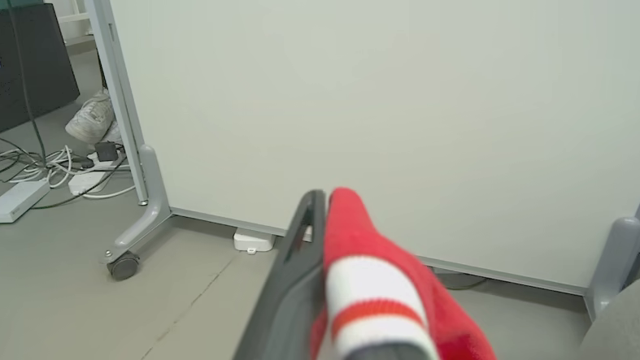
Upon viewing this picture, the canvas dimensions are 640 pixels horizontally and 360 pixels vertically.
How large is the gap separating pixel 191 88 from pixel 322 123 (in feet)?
0.91

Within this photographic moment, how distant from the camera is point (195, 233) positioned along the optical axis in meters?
1.01

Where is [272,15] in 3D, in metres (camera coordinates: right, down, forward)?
(-0.080, -0.273, 0.662)

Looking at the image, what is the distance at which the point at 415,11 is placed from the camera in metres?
0.58

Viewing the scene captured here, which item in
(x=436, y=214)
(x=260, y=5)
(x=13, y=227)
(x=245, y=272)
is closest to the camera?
(x=260, y=5)

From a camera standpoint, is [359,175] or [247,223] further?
[247,223]

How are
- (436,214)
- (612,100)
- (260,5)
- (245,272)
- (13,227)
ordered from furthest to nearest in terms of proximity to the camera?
(13,227), (245,272), (436,214), (260,5), (612,100)

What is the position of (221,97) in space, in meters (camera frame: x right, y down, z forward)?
(-0.190, -0.161, 0.773)

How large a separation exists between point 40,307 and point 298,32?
2.459ft

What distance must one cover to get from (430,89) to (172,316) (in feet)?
2.09

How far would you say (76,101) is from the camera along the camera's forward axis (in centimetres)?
199.3

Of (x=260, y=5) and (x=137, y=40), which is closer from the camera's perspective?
(x=260, y=5)

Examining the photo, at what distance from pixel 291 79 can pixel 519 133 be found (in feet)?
1.27

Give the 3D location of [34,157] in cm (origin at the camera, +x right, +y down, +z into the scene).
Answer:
(-100.5, -8.1, 141.0)

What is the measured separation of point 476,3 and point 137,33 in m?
0.62

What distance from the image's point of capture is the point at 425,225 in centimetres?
75.0

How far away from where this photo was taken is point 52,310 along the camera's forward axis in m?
0.81

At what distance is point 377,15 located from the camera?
1.974ft

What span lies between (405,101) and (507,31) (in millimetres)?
179

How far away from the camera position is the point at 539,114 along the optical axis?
58.5cm

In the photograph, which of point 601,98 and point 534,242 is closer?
point 601,98

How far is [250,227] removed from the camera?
3.015 ft

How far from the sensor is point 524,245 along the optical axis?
2.285 ft
